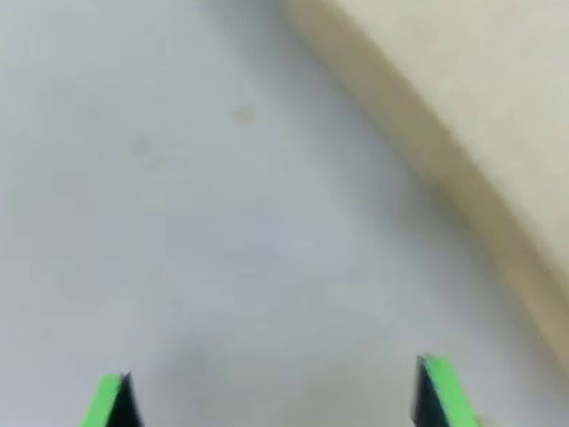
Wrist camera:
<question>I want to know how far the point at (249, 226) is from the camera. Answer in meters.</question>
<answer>0.262m.</answer>
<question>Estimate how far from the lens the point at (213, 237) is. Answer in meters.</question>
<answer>0.264m.</answer>
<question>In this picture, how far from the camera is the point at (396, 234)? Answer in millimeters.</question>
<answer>251mm.</answer>
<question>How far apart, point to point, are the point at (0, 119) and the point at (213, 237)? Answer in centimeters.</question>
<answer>16.2cm.</answer>
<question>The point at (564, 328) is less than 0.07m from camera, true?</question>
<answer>No.</answer>
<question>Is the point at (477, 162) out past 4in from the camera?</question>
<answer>Yes.</answer>
